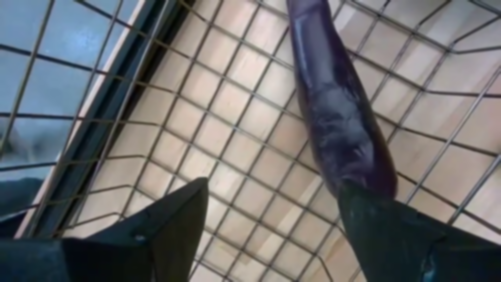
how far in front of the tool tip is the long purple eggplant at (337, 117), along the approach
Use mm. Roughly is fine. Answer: 39
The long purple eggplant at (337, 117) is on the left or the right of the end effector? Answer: right
